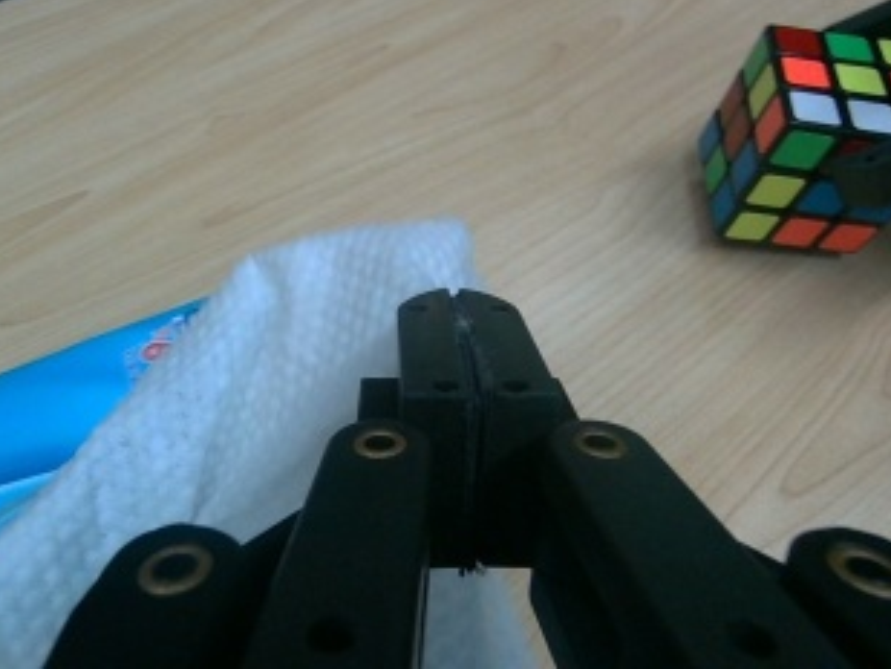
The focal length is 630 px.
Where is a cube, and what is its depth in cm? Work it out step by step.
Location: (834, 90)
Edge pixels: (808, 248), (837, 34)
Size in the image = √((837 − 808)² + (248 − 34)²) = 216 px
Actual size ≈ 7.7 cm
Distance from the camera = focal length × actual size / size in the image = 630 × 7.7 / 216 = 22.5 cm
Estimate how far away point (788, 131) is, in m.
0.204
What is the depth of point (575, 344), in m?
0.237
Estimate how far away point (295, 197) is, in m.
0.285
